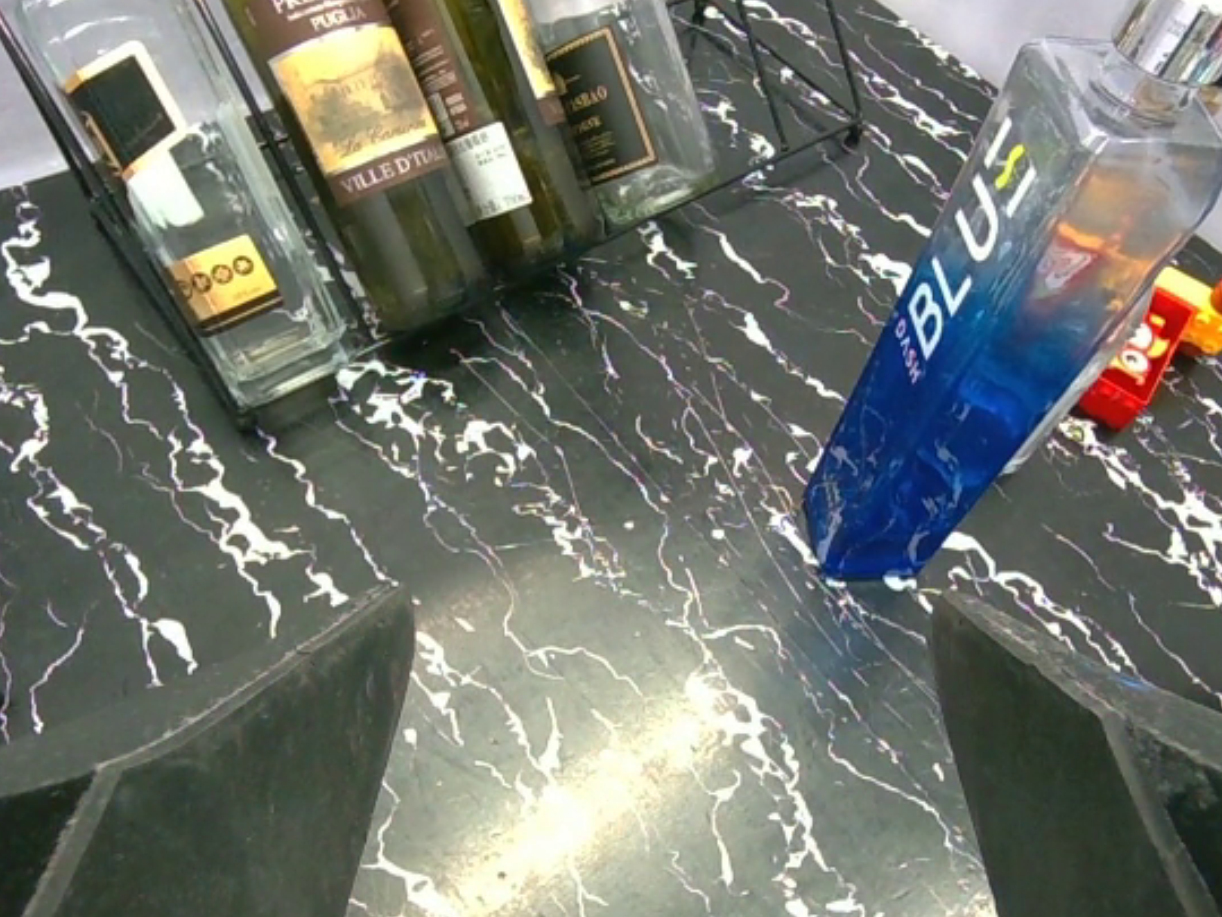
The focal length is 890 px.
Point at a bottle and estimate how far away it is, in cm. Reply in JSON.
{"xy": [1098, 161], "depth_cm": 26.2}
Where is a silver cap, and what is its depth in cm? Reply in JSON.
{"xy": [1189, 19], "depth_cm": 24.0}
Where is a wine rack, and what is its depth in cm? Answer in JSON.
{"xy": [813, 105], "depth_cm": 71.9}
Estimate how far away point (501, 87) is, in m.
0.488
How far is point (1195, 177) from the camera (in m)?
0.270
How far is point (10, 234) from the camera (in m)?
0.525
